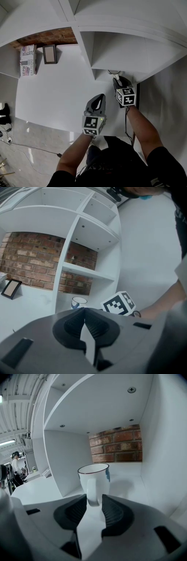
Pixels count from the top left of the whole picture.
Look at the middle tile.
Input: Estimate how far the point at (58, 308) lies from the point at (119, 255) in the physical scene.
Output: 0.506 m
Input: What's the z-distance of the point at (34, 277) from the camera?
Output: 0.300 m
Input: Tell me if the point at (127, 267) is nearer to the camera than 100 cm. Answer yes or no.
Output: yes
